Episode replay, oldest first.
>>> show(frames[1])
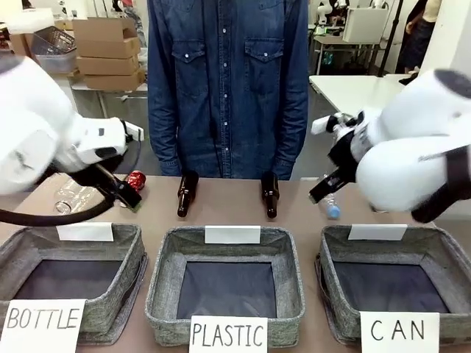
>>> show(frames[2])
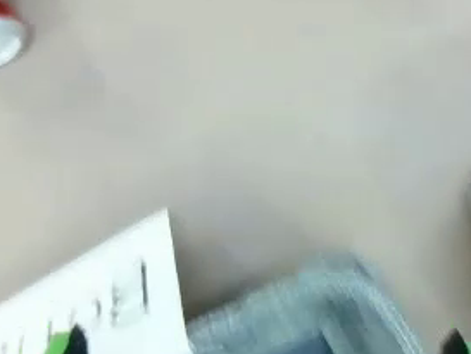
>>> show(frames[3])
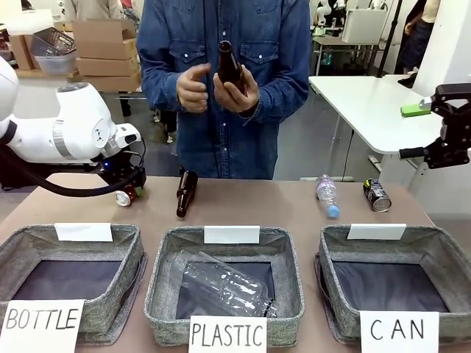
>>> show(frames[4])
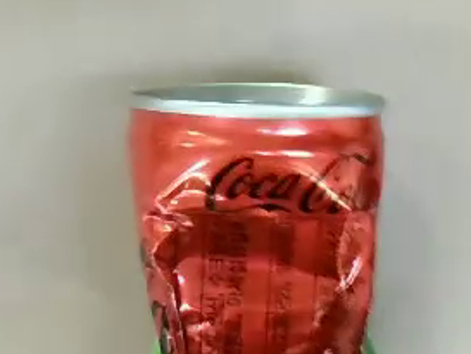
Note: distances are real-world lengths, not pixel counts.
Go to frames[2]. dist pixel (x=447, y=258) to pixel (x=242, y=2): 147 mm
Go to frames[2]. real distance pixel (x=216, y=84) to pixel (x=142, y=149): 44 mm
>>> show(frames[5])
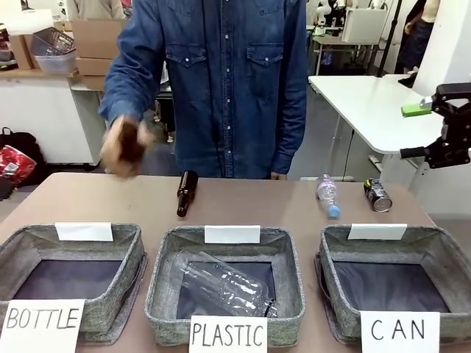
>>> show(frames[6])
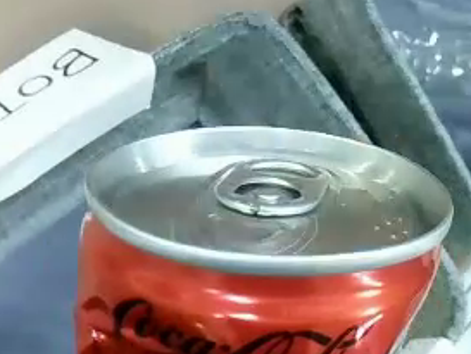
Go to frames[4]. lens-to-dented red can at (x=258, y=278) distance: 112 mm
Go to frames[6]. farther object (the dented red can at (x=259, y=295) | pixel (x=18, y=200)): pixel (x=18, y=200)
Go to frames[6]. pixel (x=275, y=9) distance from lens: 424 mm
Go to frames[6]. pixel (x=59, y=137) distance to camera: 279 mm
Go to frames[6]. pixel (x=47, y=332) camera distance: 328 mm
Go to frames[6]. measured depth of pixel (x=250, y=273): 83 mm
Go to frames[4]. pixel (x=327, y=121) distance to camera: 109 mm
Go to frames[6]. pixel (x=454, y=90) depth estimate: 457 mm
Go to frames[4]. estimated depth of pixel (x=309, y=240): 111 mm
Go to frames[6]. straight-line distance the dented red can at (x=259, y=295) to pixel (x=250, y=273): 3 mm
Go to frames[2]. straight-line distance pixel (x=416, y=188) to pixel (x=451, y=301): 53 mm
